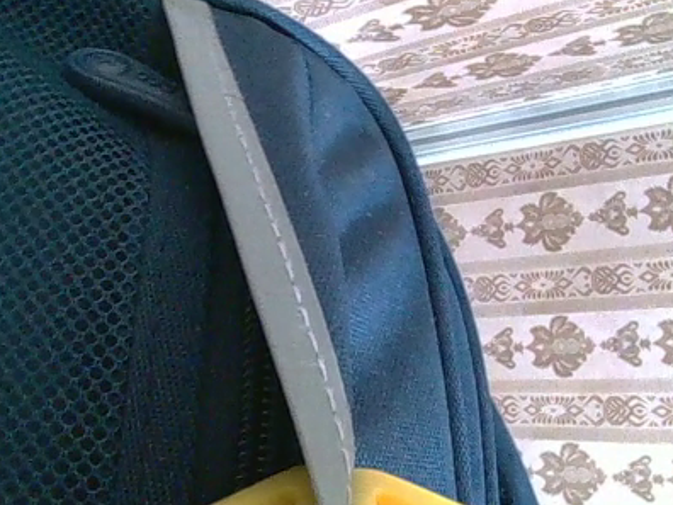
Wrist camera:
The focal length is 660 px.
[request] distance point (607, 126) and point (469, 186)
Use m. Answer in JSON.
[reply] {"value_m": 0.168}
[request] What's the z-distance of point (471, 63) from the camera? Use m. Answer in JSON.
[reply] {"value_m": 0.623}
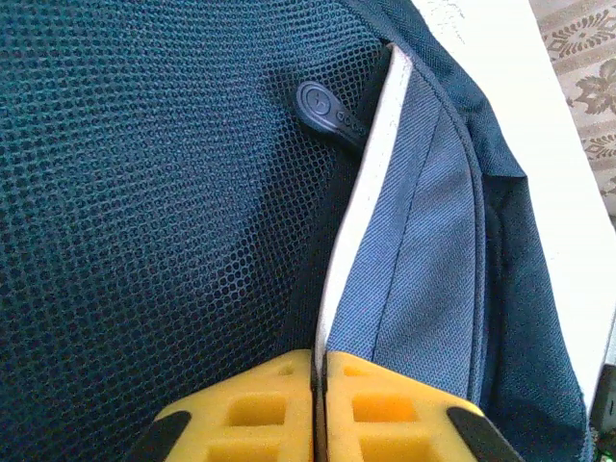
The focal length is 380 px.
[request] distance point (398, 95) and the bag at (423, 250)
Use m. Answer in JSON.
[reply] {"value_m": 0.049}
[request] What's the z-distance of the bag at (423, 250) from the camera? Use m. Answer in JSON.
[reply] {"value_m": 0.119}
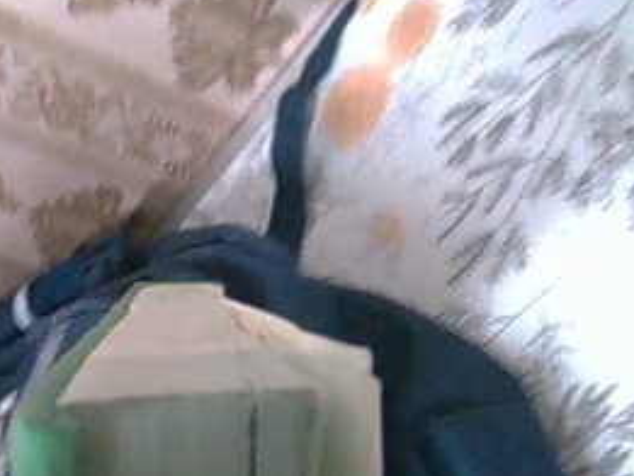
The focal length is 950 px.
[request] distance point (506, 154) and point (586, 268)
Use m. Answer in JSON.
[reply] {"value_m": 0.060}
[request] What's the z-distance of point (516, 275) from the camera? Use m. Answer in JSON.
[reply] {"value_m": 0.364}
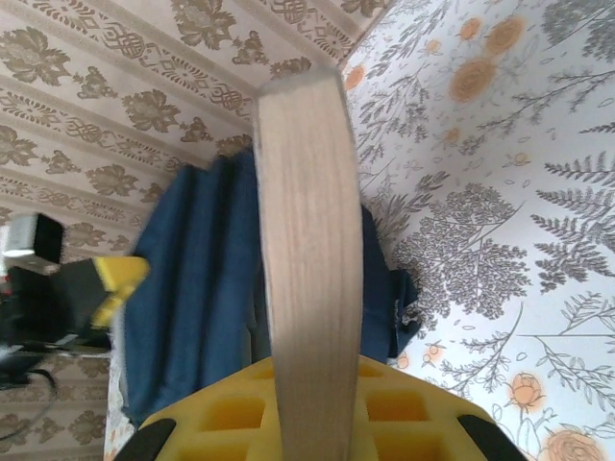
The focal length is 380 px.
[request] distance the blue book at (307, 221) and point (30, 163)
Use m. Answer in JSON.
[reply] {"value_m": 0.616}
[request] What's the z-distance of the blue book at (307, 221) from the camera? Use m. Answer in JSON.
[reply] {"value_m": 0.046}
